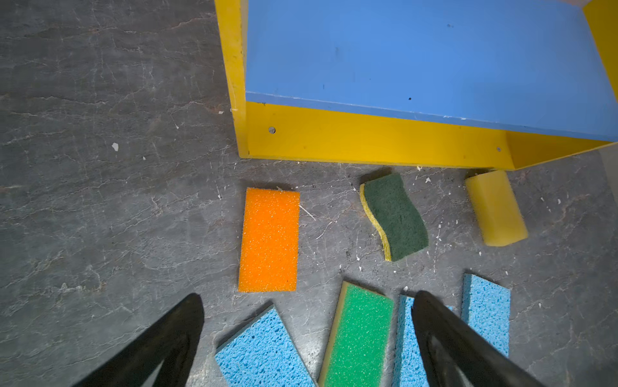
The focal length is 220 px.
Left of the end effector or right of it, where's the orange sponge at x=269, y=239?
Looks like left.

if the hand moves 24cm straight ahead, does it still fall short of the orange sponge at x=269, y=239
Write 1 for yes and 0 for no.
0

